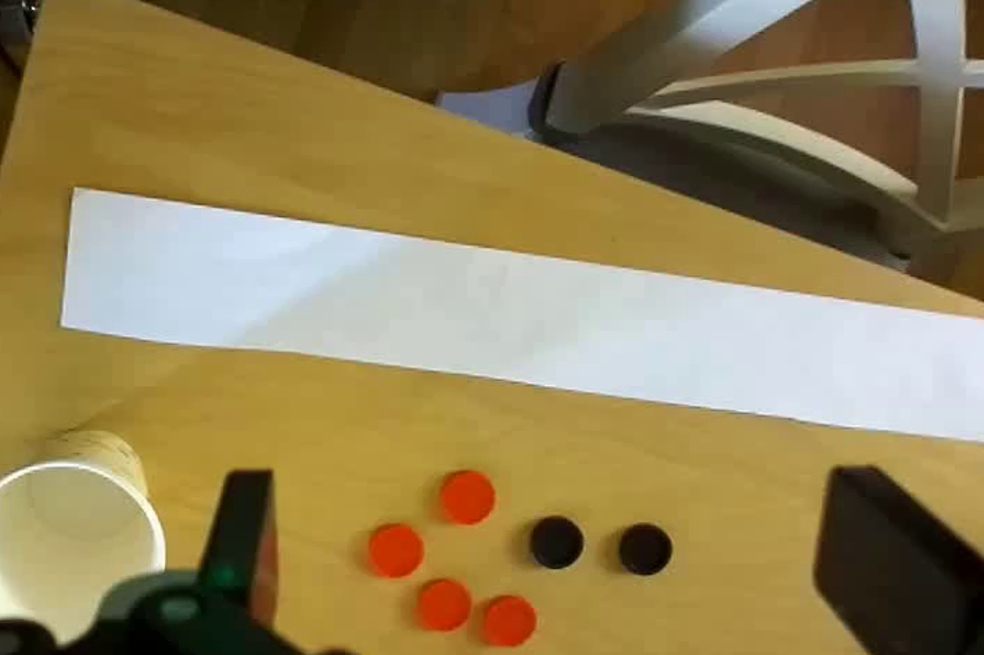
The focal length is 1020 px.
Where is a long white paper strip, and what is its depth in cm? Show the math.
Pixel: (578, 321)
Endpoints: (574, 390), (592, 264)
Size in the image = √((592 - 574)² + (390 - 264)²) = 127 px
True size ≈ 7.3 cm
Distance from the camera = focal length · true size / size in the image = 1020 · 7.3 / 127 = 58.6 cm
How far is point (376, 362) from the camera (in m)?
0.571
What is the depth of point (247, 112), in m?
0.539
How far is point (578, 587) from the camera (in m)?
0.610
